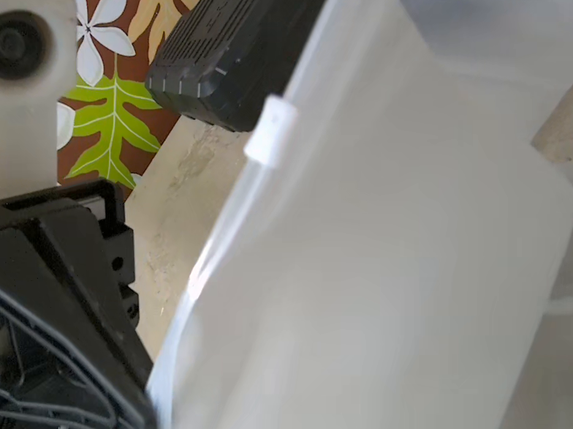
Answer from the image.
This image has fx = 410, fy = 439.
what depth is the surface at (149,149) at
27.7 inches
what depth is the surface at (29,150) at
5.5 inches
what depth is the surface at (84,390) at
4.9 inches
what depth is the surface at (27,417) at
5.0 inches
what depth is the surface at (102,310) at
4.6 inches
what depth is the surface at (5,117) at
4.9 inches
what depth is the surface at (158,208) at
21.8 inches
